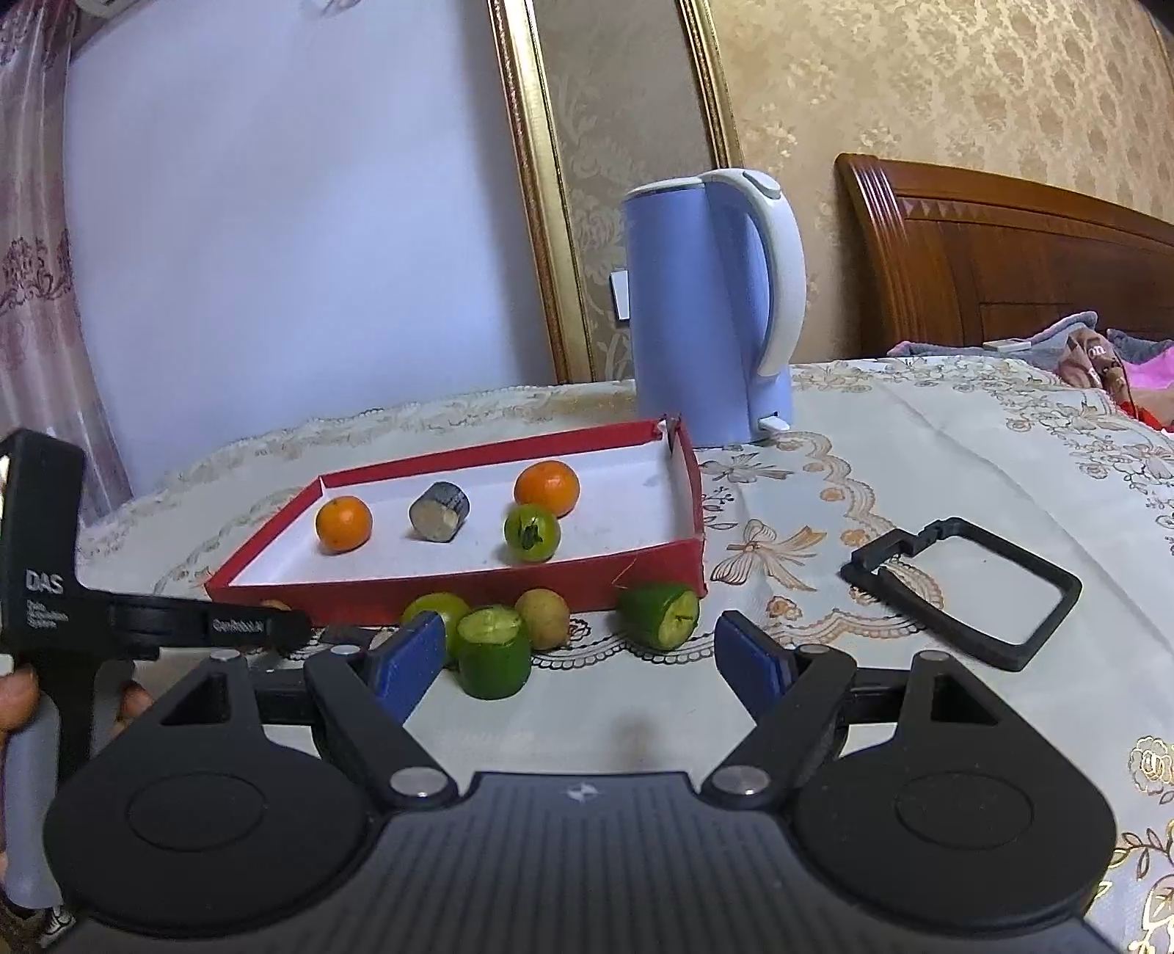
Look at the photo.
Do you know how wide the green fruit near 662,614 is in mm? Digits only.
35

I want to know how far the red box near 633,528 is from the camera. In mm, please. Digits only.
349

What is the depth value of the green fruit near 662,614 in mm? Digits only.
231

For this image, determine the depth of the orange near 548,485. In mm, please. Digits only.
367

